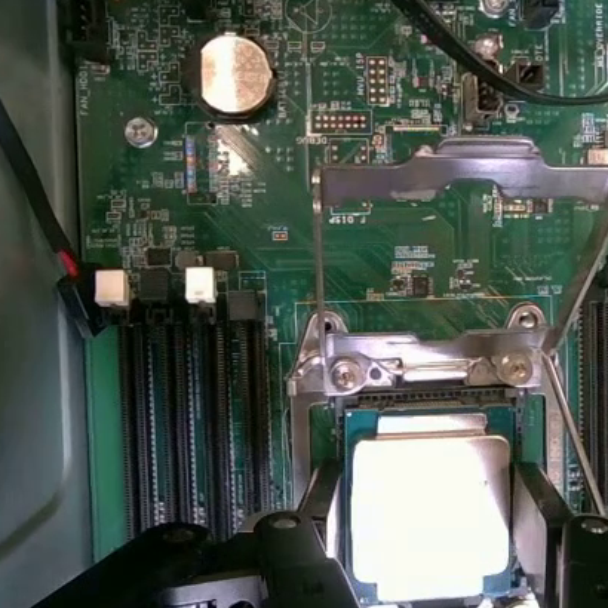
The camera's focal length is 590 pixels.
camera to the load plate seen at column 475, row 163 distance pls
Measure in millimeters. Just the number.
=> 107
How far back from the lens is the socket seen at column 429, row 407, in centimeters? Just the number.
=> 15
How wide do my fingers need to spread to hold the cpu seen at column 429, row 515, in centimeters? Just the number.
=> 4
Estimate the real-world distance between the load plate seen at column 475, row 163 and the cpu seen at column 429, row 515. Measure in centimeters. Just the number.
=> 8
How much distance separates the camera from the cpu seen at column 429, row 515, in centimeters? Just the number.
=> 14
